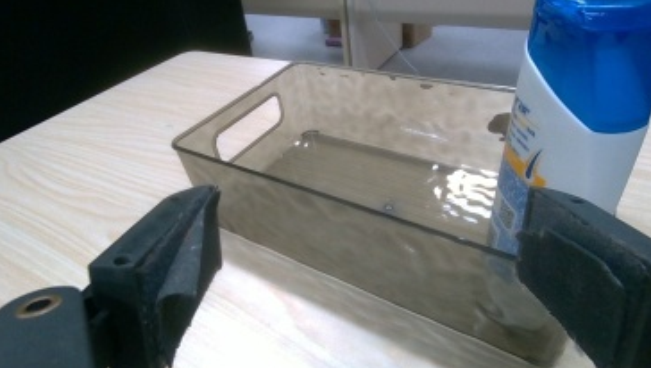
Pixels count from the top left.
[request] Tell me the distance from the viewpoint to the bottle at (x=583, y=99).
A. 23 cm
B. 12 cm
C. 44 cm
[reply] B. 12 cm
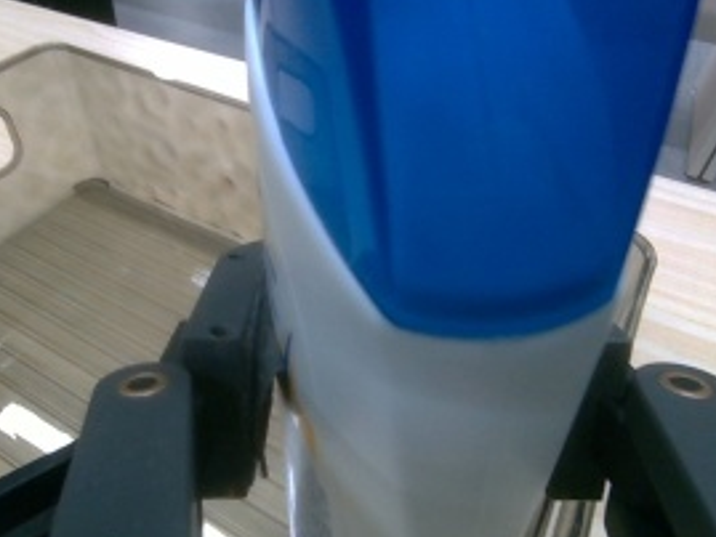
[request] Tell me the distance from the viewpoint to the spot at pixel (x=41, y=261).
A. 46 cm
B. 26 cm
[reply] B. 26 cm
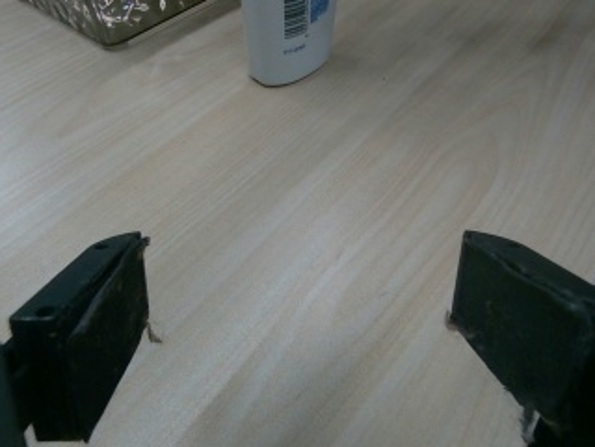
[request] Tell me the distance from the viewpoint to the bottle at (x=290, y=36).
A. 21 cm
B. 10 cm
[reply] A. 21 cm
